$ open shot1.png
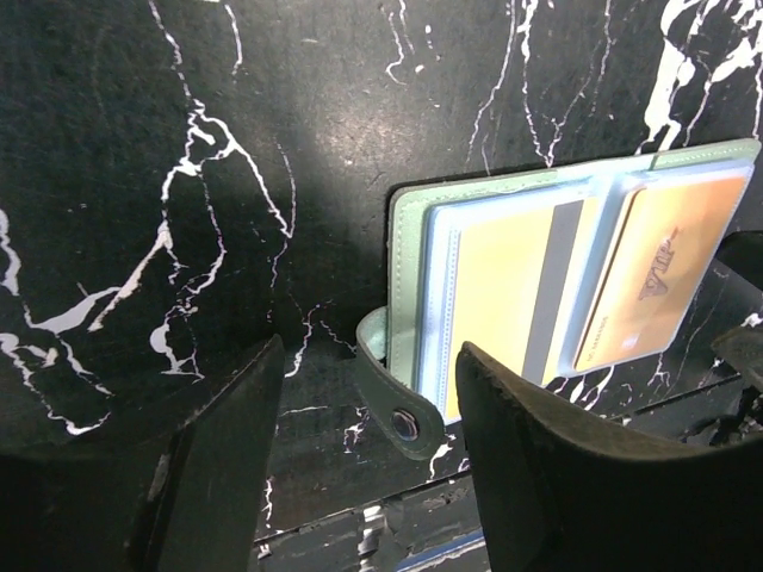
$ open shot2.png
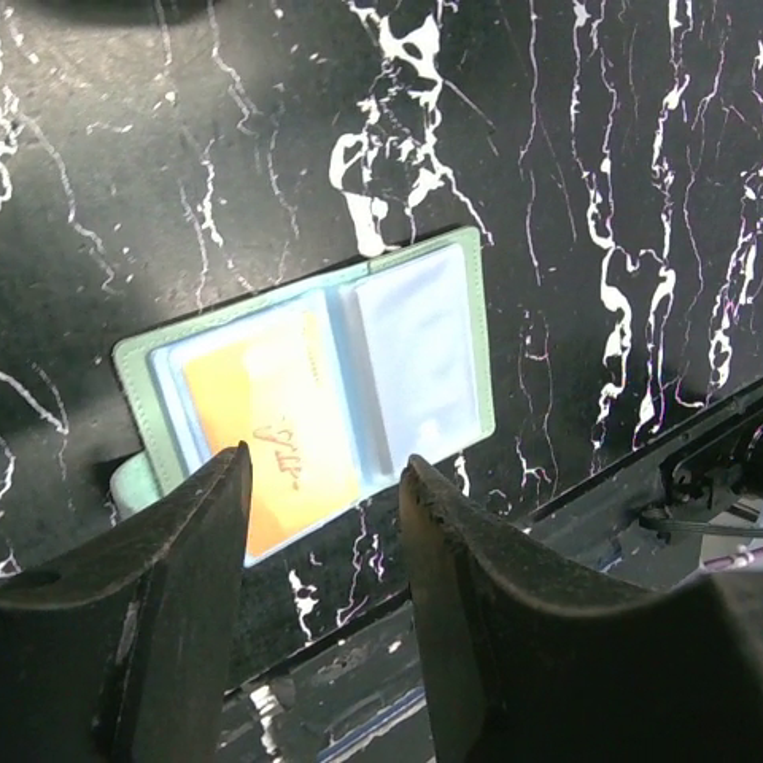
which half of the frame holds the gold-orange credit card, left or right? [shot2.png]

Left.

